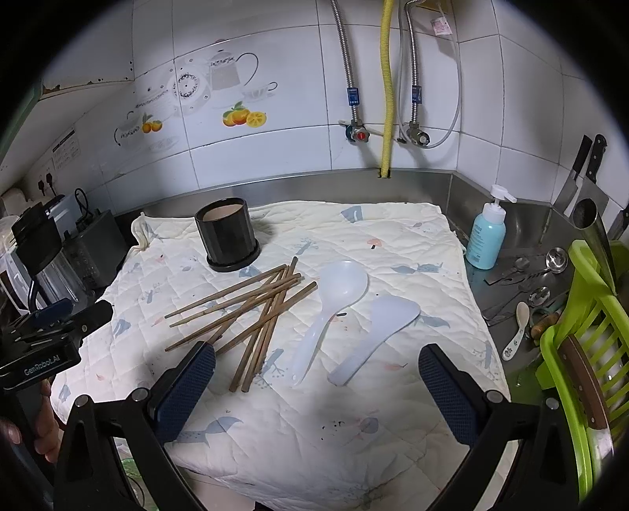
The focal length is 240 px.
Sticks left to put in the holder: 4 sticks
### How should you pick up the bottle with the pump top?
Grip its body, not the pump.

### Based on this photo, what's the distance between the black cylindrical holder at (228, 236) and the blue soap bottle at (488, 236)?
44.9 cm

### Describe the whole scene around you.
I'm in a kitchen, facing a work area covered by a pale quilted cloth with wooden sticks, white utensils and a dark container on it. To the right are a pump bottle, metal spoons, knives and a green plastic basket, and on the left are some appliances and part of a person's hand. The white tiled wall behind has fruit and teapot pictures, plus flexible hoses and a yellow pipe.

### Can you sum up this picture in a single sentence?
My gripper is open over a quilted white cloth that holds a dark cup-shaped holder, a pile of wooden sticks and two white plastic utensils, with a tiled kitchen wall behind.

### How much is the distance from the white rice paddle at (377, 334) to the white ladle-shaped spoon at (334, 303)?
7.7 cm

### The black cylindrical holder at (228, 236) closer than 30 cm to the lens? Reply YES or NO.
NO

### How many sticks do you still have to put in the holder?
I still have 4 sticks to put in the holder.

